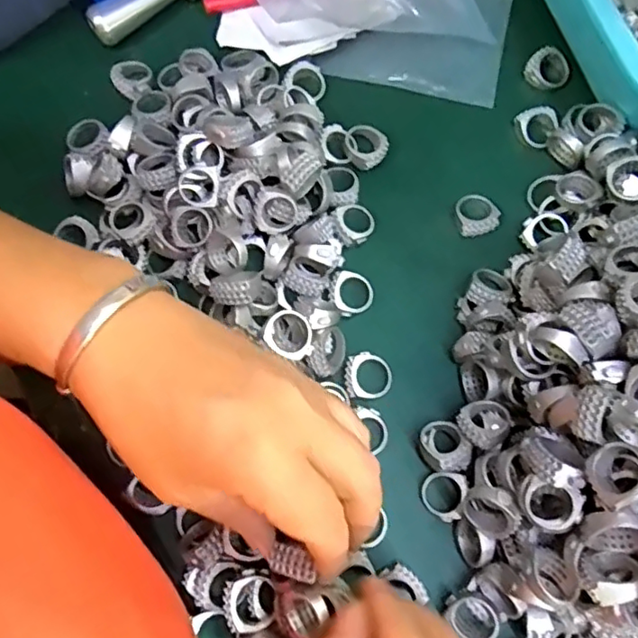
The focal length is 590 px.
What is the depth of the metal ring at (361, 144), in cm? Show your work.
Opposite edges: (366, 125), (366, 171)
Physical span ≈ 2.6 cm
Span in the image = 171 − 125 = 46 px
Depth = focal length × physical span ÷ span in the image = 590 × 2.6 ÷ 46 = 33.3 cm
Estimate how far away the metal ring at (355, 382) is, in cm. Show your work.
Opposite edges: (344, 375), (392, 375)
Physical span ≈ 2.5 cm
Span in the image = 392 − 344 = 48 px
Depth = focal length × physical span ÷ span in the image = 590 × 2.5 ÷ 48 = 30.7 cm
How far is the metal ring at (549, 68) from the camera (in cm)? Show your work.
Opposite edges: (523, 70), (570, 70)
Physical span ≈ 2.8 cm
Span in the image = 570 − 523 = 47 px
Depth = focal length × physical span ÷ span in the image = 590 × 2.8 ÷ 47 = 35.1 cm
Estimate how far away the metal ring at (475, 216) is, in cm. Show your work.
Opposite edges: (455, 215), (501, 215)
Physical span ≈ 2.5 cm
Span in the image = 501 − 455 = 46 px
Depth = focal length × physical span ÷ span in the image = 590 × 2.5 ÷ 46 = 32.1 cm
